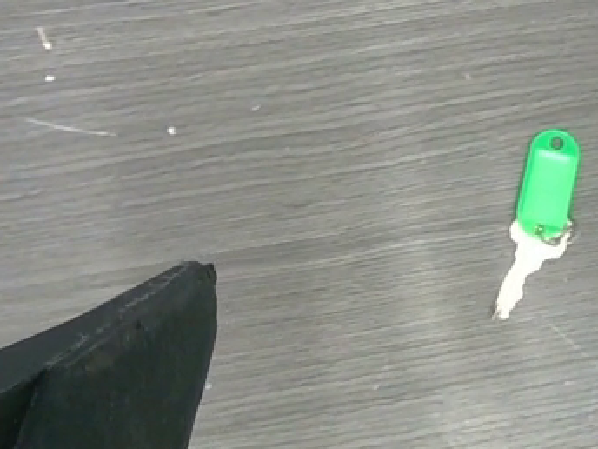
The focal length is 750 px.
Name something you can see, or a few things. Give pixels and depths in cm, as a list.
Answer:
- bright green plastic tag (544, 197): 30.7 cm

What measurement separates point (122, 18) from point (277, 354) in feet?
0.516

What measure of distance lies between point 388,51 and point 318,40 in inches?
1.20

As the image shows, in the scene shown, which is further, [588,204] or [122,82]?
[122,82]

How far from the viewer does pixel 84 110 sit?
0.337 meters

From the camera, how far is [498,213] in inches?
12.37

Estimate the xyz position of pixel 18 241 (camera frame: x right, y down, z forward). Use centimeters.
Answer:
(-11.2, 0.6, 33.5)

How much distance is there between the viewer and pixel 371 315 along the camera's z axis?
317mm

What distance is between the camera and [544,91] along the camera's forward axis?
0.316m

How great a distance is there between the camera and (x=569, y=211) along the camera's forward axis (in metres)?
0.310

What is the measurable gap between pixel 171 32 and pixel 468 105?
0.132 metres

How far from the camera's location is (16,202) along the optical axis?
0.336 metres

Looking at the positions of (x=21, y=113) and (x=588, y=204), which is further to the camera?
(x=21, y=113)

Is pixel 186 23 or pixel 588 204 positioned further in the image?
pixel 186 23

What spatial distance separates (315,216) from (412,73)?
0.075 m

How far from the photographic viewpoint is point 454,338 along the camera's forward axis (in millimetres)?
312

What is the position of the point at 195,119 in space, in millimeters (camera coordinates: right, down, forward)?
(-42, -45, 331)

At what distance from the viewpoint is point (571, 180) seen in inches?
12.07
